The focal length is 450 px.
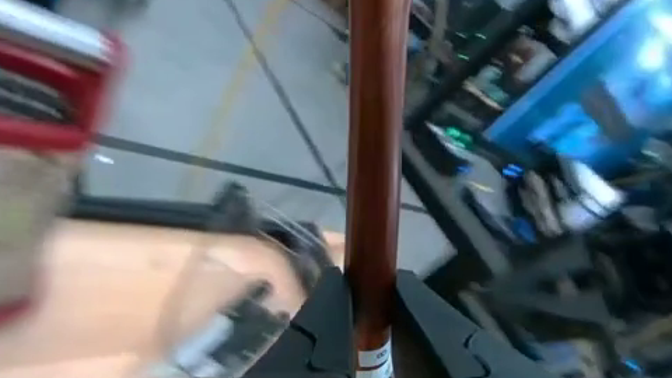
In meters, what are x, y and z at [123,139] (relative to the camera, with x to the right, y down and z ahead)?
(-0.937, -0.218, 1.986)

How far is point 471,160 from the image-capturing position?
105.2 centimetres

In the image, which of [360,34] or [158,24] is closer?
[360,34]

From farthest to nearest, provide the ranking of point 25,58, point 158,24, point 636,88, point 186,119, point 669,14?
point 158,24 > point 186,119 > point 636,88 > point 669,14 > point 25,58

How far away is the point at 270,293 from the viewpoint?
0.587 m

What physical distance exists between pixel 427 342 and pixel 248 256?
1.888 feet

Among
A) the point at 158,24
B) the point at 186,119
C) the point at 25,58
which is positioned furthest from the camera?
the point at 158,24

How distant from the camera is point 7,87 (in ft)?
0.882

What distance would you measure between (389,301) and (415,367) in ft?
0.060

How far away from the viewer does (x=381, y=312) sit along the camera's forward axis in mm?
98

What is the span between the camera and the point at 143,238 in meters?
0.527

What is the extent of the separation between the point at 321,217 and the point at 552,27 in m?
1.872

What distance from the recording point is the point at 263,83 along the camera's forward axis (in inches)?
138.94

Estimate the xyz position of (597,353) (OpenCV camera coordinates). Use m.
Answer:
(0.172, 0.109, 0.295)

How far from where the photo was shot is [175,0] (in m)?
3.445

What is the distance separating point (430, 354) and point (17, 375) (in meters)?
0.400

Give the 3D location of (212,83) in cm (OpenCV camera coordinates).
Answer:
(-80.2, -68.1, 293.9)

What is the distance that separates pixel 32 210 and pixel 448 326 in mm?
316

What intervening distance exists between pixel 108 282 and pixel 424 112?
797mm

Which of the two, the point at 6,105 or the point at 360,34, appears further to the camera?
the point at 6,105

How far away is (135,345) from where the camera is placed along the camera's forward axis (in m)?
0.428

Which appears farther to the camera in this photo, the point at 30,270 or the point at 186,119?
the point at 186,119

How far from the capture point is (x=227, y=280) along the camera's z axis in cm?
56.9
